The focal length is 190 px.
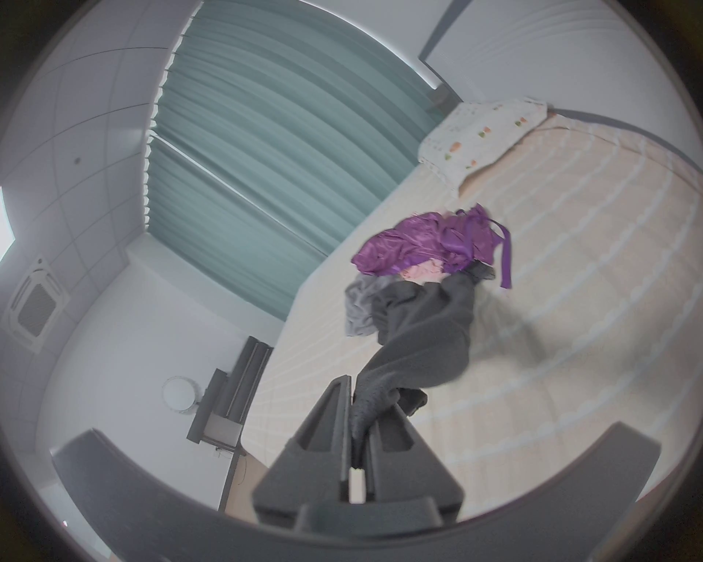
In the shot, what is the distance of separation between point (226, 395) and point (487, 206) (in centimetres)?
295.5

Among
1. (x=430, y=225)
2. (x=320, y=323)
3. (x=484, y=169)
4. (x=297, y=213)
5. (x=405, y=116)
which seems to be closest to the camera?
(x=430, y=225)

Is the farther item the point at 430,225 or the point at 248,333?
the point at 248,333

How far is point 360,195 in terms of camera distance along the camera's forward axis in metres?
1.517

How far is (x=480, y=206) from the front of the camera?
0.389 m

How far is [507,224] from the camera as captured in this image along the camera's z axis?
32.5 cm

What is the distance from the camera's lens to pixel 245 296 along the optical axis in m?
2.702

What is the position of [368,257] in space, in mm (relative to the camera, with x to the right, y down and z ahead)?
(50, -71, 549)

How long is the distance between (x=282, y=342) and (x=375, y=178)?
1442mm

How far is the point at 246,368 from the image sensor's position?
2.287 meters

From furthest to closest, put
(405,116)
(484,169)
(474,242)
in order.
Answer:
1. (405,116)
2. (484,169)
3. (474,242)

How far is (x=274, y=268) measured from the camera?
7.312ft

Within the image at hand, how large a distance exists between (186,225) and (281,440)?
2.632 metres

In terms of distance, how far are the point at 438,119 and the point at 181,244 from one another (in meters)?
3.341

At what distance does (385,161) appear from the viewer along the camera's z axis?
4.283 ft

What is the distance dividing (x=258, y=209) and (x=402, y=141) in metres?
1.436

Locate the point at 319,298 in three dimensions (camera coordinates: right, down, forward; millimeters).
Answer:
(-188, 103, 1123)

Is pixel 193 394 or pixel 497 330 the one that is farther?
pixel 193 394

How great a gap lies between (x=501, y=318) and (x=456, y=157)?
531mm

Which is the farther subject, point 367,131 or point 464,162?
point 367,131

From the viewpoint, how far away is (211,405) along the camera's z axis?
5.725ft

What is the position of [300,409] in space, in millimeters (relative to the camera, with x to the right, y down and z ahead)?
(-182, 460, 592)

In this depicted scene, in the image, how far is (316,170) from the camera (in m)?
1.406
